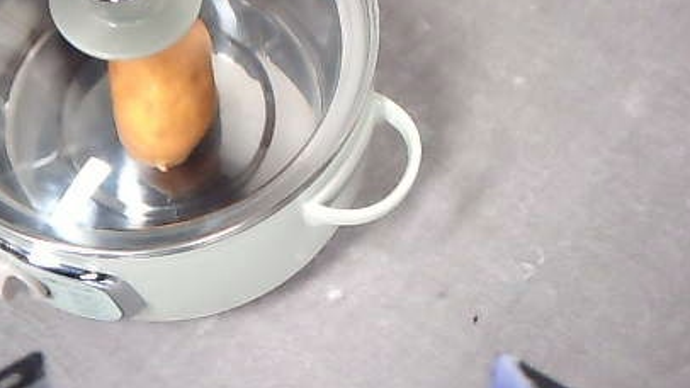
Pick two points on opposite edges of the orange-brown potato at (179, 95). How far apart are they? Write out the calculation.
True size ~ 5.8 cm
Edges: (112, 107), (216, 90)
Apparent size = sqrt((216 - 112)**2 + (107 - 90)**2) = 105 px
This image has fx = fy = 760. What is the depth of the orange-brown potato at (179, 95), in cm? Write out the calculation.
Distance from the camera = focal length * true size / apparent size = 760 * 5.8 / 105 = 42.0 cm
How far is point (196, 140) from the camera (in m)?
0.430
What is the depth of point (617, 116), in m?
0.509
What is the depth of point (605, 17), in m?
0.535
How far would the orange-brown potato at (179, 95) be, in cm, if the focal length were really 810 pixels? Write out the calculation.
Distance from the camera = focal length * true size / apparent size = 810 * 5.8 / 105 = 44.7 cm
